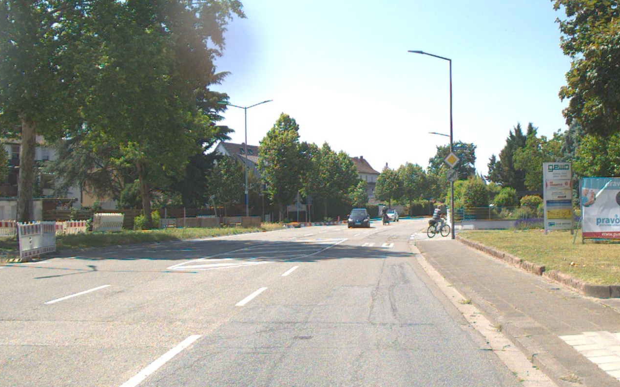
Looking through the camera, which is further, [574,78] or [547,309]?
[574,78]

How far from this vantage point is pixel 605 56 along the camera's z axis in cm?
1406

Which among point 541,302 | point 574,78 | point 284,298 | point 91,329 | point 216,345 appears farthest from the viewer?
point 574,78

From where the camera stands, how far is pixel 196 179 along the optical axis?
77751 mm

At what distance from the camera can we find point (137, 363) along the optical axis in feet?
26.1

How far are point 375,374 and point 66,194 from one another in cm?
7314

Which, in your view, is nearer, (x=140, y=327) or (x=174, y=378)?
(x=174, y=378)

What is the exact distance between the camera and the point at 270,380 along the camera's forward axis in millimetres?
7051

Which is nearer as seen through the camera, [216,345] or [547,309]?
[216,345]

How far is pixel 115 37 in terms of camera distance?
29272 millimetres

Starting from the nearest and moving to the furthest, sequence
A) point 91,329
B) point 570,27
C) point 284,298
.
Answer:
point 91,329
point 284,298
point 570,27

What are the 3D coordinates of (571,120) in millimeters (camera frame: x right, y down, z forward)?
(6000, -1603, 17755)

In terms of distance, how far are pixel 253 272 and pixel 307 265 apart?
3.04m

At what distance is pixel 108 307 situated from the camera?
12.3 m

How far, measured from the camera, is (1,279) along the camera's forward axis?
1718cm

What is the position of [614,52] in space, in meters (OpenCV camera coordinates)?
(5.46, -2.42, 13.82)

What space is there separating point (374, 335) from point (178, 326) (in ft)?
8.60

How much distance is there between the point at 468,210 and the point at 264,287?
137 feet

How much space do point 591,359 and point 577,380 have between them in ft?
2.48

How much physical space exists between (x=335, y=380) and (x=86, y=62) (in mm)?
23510

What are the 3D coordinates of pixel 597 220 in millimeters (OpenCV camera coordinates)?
(8716, 788, 23338)

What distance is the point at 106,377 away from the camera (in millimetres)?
7205

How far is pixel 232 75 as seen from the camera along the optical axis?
263 feet
